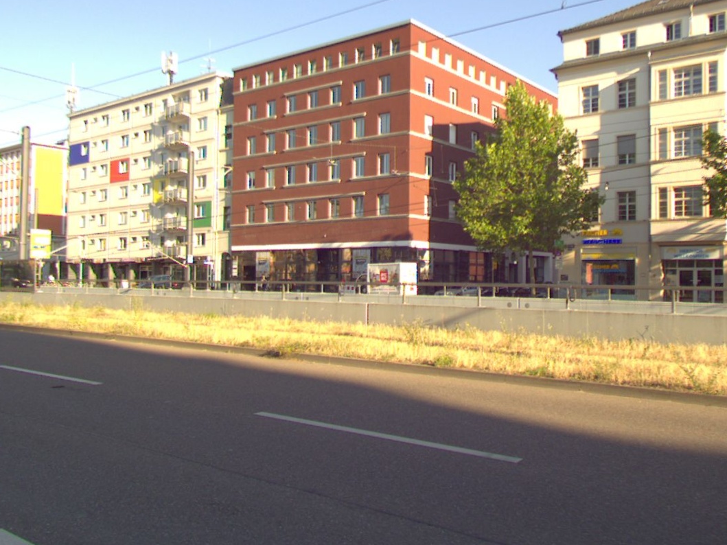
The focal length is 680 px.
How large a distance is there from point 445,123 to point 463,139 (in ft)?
9.56

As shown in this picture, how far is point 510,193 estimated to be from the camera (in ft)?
128

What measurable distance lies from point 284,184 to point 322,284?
931 centimetres

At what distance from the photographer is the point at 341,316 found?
16825 mm

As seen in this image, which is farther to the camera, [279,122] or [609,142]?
[279,122]

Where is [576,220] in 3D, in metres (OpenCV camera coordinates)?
(11.78, -2.80, 37.34)

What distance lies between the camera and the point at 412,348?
12262 millimetres

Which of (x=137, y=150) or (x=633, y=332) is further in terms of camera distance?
(x=137, y=150)

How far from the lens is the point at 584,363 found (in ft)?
33.4

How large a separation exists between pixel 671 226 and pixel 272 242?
34.3 m

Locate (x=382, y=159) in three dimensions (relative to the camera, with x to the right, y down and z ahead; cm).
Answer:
(155, -858, 5330)

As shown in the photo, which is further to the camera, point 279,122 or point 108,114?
point 108,114

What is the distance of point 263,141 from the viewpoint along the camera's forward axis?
62120 mm

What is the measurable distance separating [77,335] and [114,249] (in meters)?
66.5

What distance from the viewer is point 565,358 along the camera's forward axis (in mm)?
10584

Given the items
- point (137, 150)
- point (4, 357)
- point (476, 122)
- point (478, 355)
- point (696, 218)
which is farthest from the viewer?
point (137, 150)

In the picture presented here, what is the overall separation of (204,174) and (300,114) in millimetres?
13687

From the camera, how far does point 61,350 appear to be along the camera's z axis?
13162 millimetres

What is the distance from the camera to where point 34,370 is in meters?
10.5

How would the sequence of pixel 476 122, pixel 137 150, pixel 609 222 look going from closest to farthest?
pixel 609 222 → pixel 476 122 → pixel 137 150

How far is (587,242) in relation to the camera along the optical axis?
4251 centimetres

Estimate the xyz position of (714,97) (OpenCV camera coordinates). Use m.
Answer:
(19.60, -9.45, 37.14)

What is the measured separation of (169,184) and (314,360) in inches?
2553
